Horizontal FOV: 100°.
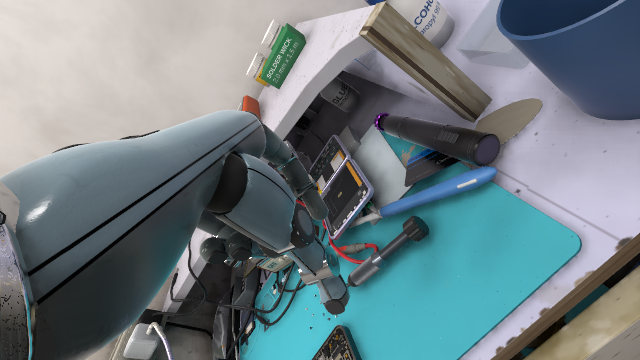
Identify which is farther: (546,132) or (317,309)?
(317,309)

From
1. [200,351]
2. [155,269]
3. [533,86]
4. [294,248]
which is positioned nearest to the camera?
[155,269]

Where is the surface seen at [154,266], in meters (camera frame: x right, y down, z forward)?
(-0.038, 0.020, 0.063)

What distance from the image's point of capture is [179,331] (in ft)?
1.64

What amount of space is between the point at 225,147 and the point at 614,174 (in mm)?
203

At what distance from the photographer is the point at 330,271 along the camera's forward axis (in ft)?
0.49

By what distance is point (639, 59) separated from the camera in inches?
4.67

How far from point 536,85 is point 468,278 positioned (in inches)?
6.07

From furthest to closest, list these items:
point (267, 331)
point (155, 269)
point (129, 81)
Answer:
point (129, 81), point (267, 331), point (155, 269)

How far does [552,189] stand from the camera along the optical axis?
0.560ft

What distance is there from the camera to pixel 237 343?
46.3cm

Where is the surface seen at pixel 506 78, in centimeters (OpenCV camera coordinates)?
(15.9, -8.7, 23.2)

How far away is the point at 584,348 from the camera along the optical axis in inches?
5.82

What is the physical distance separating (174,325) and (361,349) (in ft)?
1.36

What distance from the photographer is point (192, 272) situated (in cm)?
40.2

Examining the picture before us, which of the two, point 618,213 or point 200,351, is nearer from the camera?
point 618,213

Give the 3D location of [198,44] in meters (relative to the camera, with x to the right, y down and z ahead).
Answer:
(-0.234, -0.261, 0.524)

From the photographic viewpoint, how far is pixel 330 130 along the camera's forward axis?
51.2 centimetres

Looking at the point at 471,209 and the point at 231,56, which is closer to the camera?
the point at 471,209

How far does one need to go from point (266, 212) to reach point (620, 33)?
16.2 centimetres

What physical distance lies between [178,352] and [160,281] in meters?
0.53

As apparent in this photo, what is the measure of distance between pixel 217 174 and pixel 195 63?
540 millimetres

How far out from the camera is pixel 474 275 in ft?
0.61
